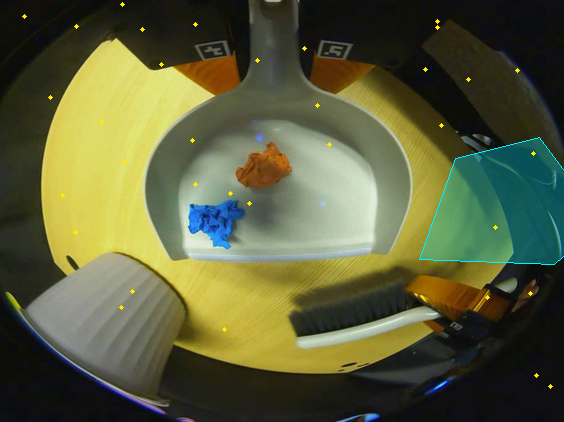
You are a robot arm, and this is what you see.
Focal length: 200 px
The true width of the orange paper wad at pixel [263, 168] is 4.7 centimeters.
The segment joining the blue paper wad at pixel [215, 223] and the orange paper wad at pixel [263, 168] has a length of 7.0 centimeters.
